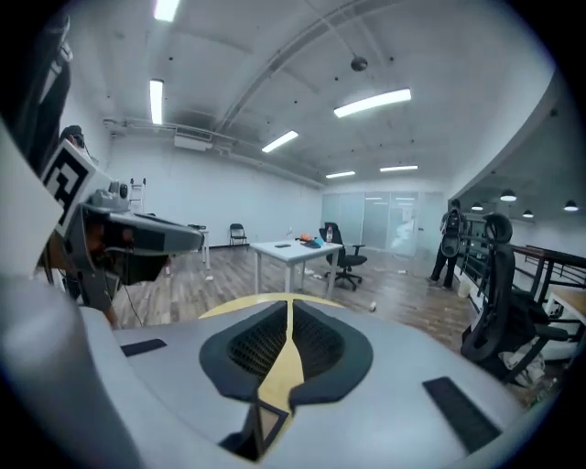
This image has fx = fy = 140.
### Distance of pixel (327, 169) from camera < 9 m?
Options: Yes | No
Yes

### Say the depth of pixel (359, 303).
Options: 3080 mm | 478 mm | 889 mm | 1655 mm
1655 mm

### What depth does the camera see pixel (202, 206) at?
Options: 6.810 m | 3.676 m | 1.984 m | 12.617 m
3.676 m

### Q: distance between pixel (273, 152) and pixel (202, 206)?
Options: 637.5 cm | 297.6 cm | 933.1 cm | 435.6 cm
297.6 cm

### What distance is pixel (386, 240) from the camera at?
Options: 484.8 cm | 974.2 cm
484.8 cm

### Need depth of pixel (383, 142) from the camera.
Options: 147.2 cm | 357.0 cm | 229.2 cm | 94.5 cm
357.0 cm

